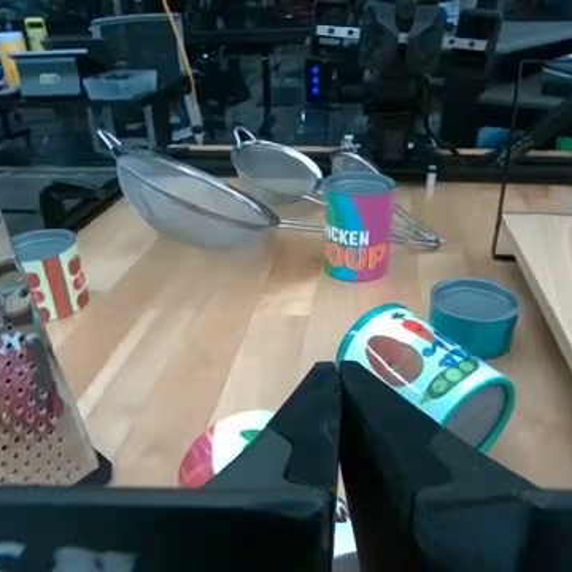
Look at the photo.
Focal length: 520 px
Prompt: would the pink can be more than 10cm across
(Y/N)
Response: N

Prompt: The pink can — how long is it? [cm] Tell me briefly.
Response: End to end, the pink can spans about 9.5cm.

Prompt: How far does the pink can lie from the point of view of this shot? [cm] Answer in a sentence.
Response: The distance between the camera and the pink can comes out to 45.0cm.

